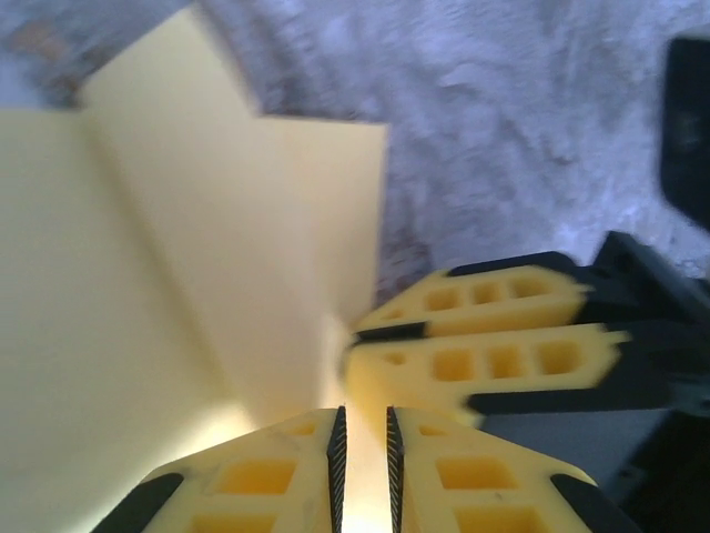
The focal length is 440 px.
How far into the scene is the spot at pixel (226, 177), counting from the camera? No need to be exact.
Roughly 9 centimetres from the viewpoint.

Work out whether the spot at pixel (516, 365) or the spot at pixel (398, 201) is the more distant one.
The spot at pixel (398, 201) sits farther back.

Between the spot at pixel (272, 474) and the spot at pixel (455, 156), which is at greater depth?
The spot at pixel (455, 156) is further away.

